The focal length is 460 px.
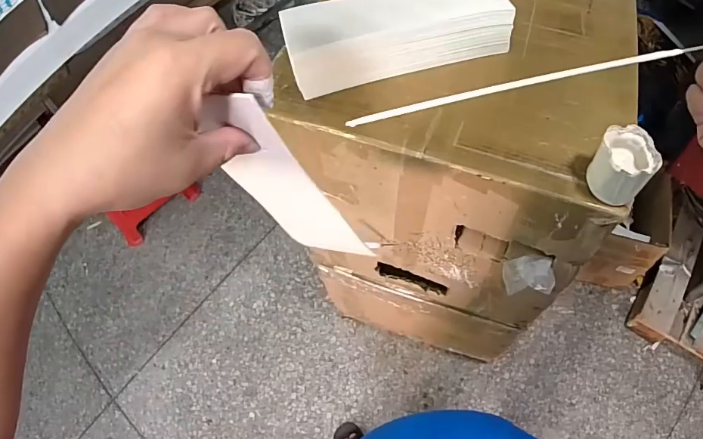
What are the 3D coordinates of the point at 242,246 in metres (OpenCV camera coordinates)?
(-0.373, 0.096, 1.562)

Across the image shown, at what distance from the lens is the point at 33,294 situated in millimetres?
202

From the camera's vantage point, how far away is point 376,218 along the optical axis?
70.1 centimetres

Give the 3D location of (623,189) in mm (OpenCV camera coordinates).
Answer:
(282, -27, 423)

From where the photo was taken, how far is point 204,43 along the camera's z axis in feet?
0.669

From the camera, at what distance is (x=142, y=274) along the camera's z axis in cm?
158.3

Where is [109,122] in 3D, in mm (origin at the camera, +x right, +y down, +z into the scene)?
(-112, -42, 189)

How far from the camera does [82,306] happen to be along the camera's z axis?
1.529 m

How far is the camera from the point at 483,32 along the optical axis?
551mm

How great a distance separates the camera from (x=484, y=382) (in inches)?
50.72

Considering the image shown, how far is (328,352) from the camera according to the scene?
54.57 inches

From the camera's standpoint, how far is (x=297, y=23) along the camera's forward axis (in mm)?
524
